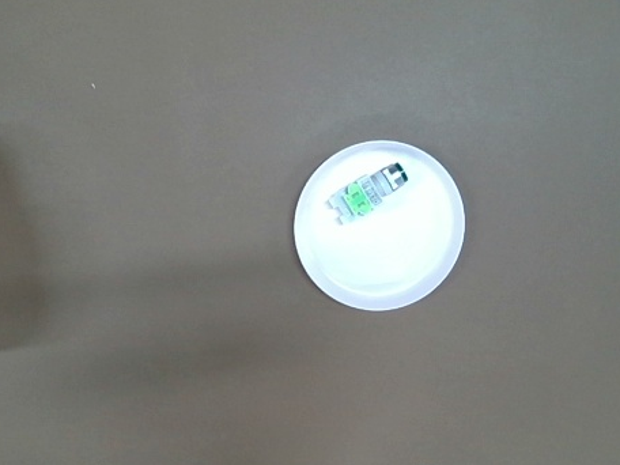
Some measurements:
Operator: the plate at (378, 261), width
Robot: Roughly 18.5 centimetres.
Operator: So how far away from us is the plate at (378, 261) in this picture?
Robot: Roughly 59.4 centimetres.
